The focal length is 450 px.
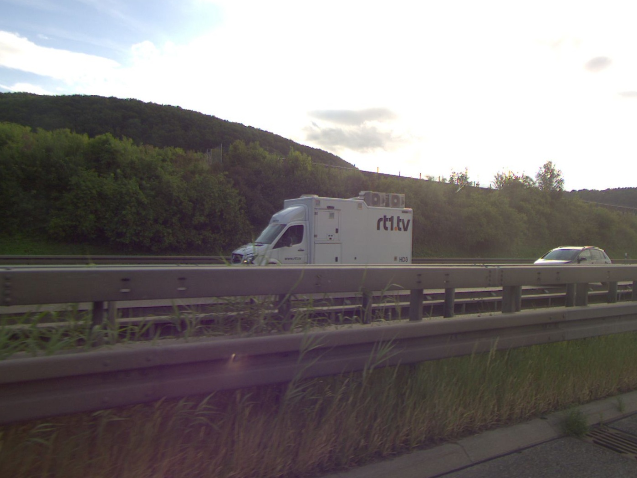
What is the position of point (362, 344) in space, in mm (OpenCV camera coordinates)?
(326, 755, 3346)

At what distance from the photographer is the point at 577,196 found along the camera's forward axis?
53038 millimetres

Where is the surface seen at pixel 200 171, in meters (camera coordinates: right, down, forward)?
(-6.61, -3.64, 25.08)

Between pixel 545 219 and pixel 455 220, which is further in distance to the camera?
pixel 545 219

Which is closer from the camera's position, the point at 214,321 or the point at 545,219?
the point at 214,321

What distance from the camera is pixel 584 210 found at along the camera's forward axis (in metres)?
51.4

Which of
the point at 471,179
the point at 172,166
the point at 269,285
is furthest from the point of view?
the point at 471,179

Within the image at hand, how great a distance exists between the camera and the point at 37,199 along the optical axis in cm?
2066

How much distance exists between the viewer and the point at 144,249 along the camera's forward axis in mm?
22504

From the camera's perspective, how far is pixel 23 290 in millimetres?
2401

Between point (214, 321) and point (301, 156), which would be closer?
point (214, 321)

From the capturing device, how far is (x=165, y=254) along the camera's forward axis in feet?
64.3

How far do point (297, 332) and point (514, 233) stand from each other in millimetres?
37983

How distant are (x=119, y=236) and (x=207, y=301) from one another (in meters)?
19.9

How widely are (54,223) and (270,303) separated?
20963 millimetres

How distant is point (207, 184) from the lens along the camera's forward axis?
24.2m

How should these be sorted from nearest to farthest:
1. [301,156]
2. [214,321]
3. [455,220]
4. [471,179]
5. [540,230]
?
[214,321]
[301,156]
[455,220]
[540,230]
[471,179]

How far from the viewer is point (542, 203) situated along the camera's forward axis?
150ft

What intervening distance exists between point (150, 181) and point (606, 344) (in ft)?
73.3

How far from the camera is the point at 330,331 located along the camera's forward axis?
314cm

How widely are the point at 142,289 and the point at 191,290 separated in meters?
0.30

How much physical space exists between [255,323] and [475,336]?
2.04 metres

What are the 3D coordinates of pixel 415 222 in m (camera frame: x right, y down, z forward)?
(4.01, -0.65, 18.52)
